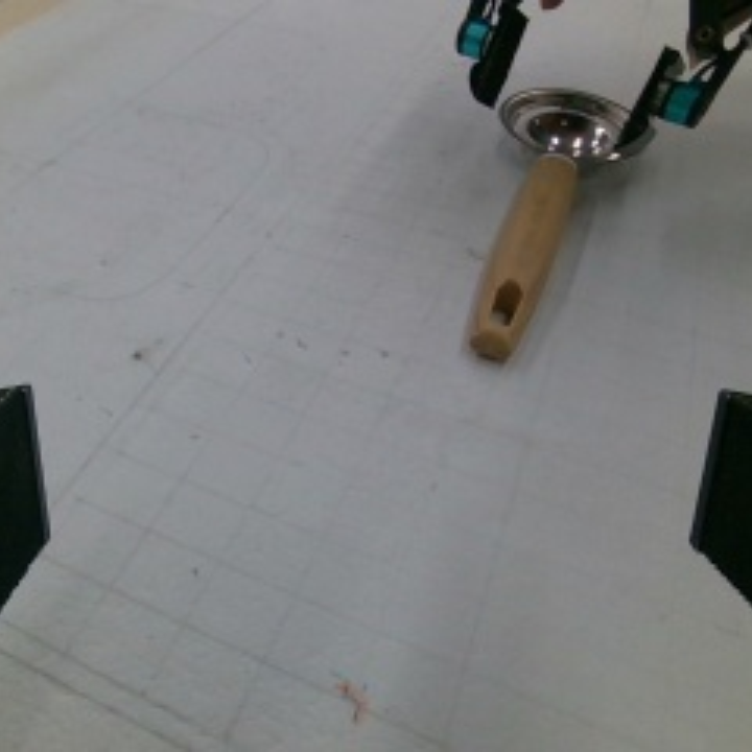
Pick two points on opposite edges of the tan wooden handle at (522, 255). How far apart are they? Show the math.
Physical size: about 2.1 cm
Edges: (496, 245), (548, 266)
Size in the image = sqrt((548 - 496)^2 + (266 - 245)^2) = 56 px
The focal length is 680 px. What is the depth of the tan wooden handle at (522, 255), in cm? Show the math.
Depth = focal length * physical size / size in the image = 680 * 2.1 / 56 = 25.5 cm
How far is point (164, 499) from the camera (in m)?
0.206
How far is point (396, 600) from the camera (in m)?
0.185
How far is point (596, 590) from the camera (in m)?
0.188
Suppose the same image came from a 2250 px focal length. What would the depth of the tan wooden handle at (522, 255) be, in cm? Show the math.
Depth = focal length * physical size / size in the image = 2250 * 2.1 / 56 = 84.4 cm
